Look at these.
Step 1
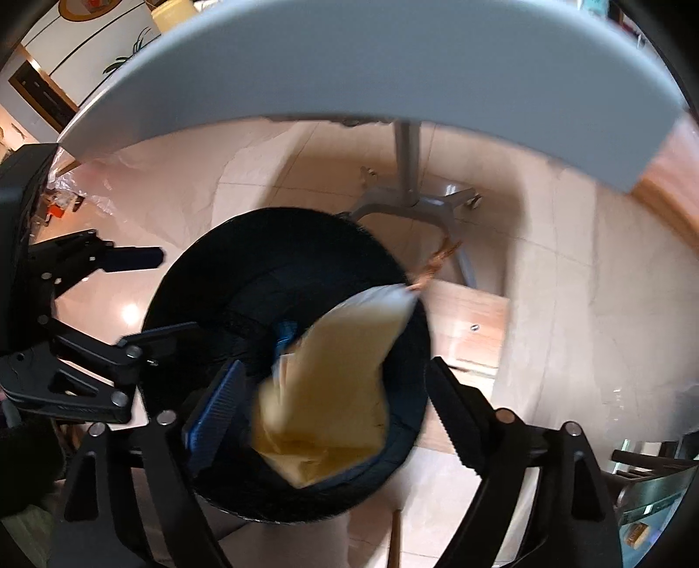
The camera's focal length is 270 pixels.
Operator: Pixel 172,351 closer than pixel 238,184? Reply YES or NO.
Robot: YES.
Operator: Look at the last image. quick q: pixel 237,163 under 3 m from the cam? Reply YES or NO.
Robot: YES.
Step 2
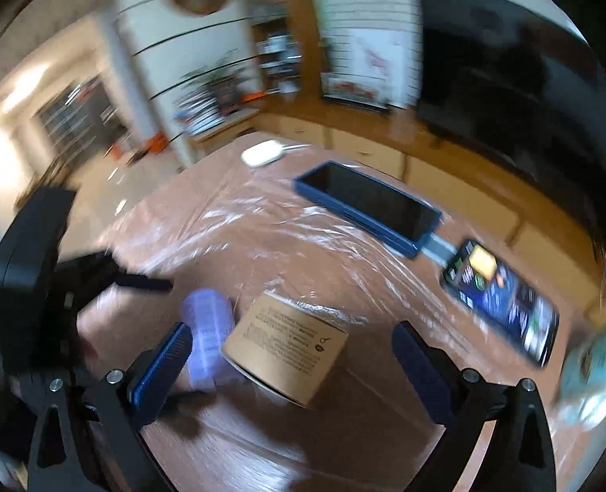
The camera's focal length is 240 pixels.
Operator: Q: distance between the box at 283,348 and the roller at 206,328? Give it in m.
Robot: 0.069
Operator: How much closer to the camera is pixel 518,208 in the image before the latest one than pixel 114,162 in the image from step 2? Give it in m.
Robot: 1.922
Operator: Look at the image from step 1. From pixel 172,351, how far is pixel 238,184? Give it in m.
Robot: 1.241
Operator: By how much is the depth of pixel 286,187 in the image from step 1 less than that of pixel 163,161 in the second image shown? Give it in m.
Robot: 1.211
